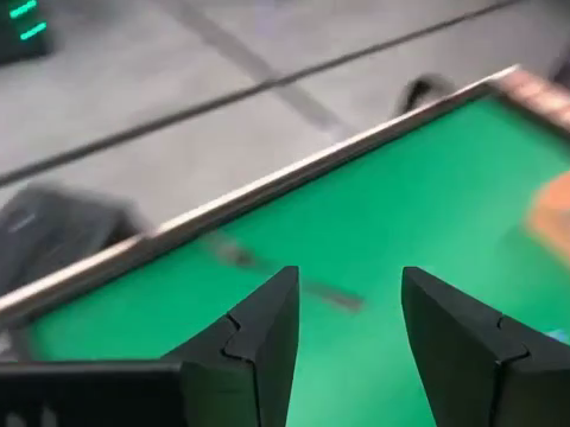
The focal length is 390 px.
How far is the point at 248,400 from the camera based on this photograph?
5.7 cm

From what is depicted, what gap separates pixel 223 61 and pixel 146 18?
0.762 meters

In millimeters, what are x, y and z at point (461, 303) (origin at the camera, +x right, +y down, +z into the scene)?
(37, 19, 78)

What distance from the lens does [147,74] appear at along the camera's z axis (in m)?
2.267

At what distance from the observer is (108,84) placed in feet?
7.132

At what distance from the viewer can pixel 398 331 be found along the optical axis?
1.394 feet

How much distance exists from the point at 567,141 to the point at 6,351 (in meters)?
0.890

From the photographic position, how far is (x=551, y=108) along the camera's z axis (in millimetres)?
739

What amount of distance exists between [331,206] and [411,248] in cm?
12.5

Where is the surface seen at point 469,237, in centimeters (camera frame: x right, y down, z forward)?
(26.2, 3.5, 52.4)

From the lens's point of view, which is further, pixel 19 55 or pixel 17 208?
pixel 19 55

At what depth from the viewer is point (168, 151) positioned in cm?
185.0

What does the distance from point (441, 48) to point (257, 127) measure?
163.6 cm

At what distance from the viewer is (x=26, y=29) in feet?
7.088

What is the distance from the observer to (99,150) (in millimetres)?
1836

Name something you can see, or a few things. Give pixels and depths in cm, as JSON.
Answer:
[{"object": "green table mat", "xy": [409, 203], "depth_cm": 56.2}]

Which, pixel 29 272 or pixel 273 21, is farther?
pixel 273 21

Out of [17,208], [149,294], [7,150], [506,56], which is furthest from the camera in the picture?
[506,56]
